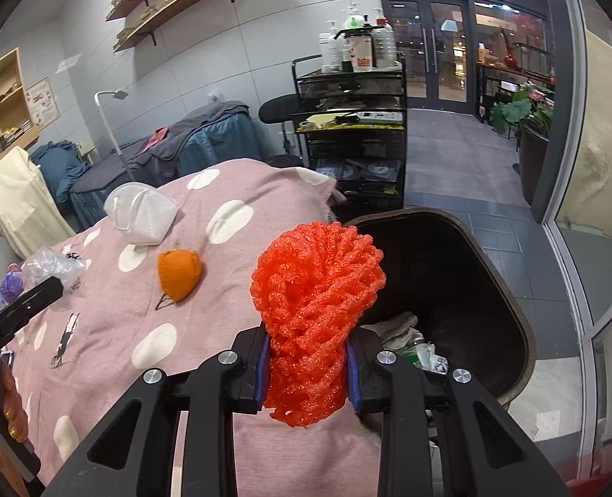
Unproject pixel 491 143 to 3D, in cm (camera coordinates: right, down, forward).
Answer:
(222.2, -127.1, 223.6)

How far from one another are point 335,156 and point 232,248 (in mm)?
698

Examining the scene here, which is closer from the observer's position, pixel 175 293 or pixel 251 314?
pixel 251 314

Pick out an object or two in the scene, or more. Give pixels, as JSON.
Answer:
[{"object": "bin", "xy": [525, 336]}]

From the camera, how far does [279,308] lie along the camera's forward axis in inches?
3.87

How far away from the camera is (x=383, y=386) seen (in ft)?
0.22

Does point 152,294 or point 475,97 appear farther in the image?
point 475,97

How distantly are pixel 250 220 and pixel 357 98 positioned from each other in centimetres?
61.5

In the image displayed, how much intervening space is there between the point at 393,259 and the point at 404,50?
4194 mm

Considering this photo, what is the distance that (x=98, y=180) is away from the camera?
3.775 ft

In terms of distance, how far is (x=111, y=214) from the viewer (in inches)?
11.72

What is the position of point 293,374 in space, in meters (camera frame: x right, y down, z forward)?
(-0.004, 0.045, 0.083)

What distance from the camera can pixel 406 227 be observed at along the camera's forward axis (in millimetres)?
371

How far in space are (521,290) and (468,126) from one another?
2921mm

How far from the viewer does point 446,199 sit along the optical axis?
1.43 meters

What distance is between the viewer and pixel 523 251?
969 mm

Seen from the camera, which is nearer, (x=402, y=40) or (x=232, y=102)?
(x=232, y=102)

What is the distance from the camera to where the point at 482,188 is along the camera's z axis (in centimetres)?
161.6
